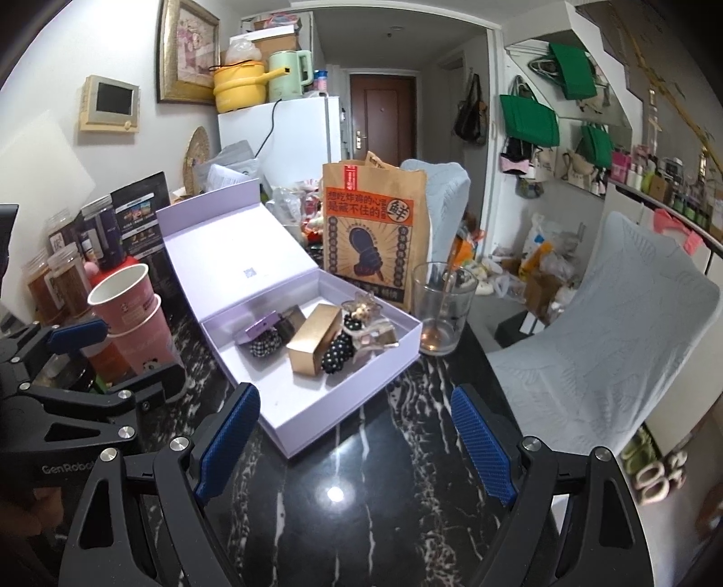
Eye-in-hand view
Is the width of the gold carton at [310, 343] under 4 inches? Answer yes or no. Answer: Yes
The gold carton at [310, 343] is fixed in place. Closer to the camera or farther from it: which way does the pink paper cup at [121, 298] have to go to reach it? Answer: Farther
The gold carton at [310, 343]: which way does the pink paper cup have to move to get there, right or left? Answer: Right
